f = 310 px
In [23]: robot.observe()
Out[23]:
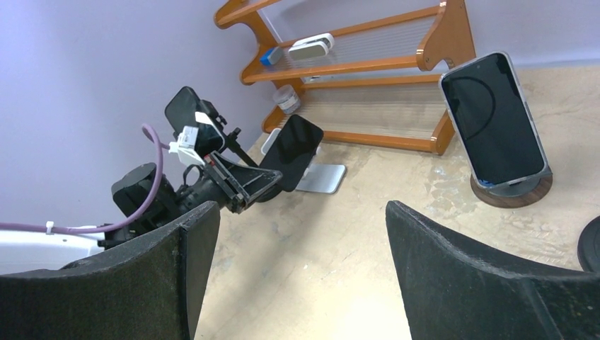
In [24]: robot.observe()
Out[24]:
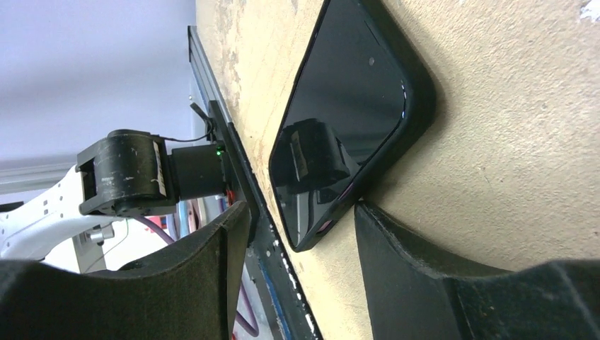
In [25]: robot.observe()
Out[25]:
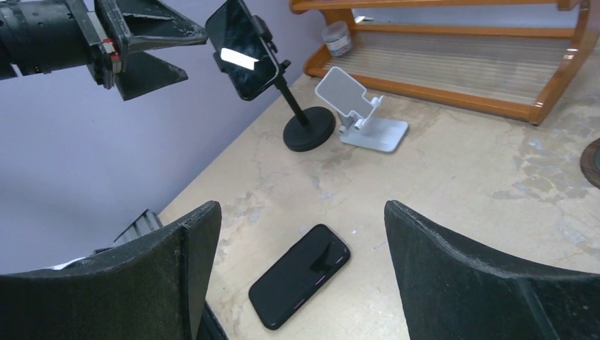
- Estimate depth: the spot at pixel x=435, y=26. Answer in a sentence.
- The estimated depth of the spot at pixel x=435, y=26 from the camera is 61.2 centimeters.
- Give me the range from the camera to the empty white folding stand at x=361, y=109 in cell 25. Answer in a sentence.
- The camera's distance to the empty white folding stand at x=361, y=109 in cell 25 comes out to 49.1 centimeters.
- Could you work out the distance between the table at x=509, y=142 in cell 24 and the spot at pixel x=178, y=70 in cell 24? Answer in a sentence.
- The table at x=509, y=142 in cell 24 and the spot at pixel x=178, y=70 in cell 24 are 59.9 centimeters apart.
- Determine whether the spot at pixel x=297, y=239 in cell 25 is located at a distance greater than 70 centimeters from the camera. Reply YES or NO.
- NO.
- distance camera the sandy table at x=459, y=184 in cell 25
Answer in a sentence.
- The camera sees the sandy table at x=459, y=184 in cell 25 at a depth of 41.1 centimeters.
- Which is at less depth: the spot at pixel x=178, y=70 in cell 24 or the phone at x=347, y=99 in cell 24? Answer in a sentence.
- Of the two, the spot at pixel x=178, y=70 in cell 24 and the phone at x=347, y=99 in cell 24, the one nearest the camera is the phone at x=347, y=99 in cell 24.
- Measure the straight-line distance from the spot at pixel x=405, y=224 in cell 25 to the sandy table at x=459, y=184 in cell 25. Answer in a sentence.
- Going straight from the spot at pixel x=405, y=224 in cell 25 to the sandy table at x=459, y=184 in cell 25 covers 33.6 centimeters.
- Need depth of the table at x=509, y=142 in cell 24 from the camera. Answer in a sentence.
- The table at x=509, y=142 in cell 24 sits 8.4 centimeters from the camera.
